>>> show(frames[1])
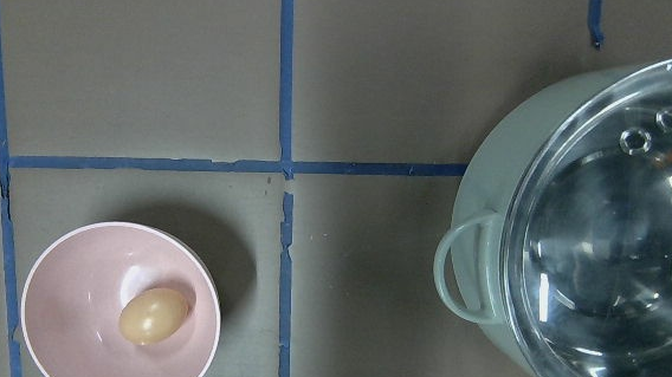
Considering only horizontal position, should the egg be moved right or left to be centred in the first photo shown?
right

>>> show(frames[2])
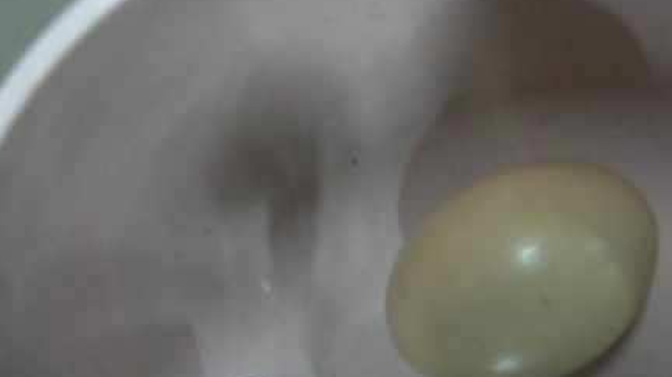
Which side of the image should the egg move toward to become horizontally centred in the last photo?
left

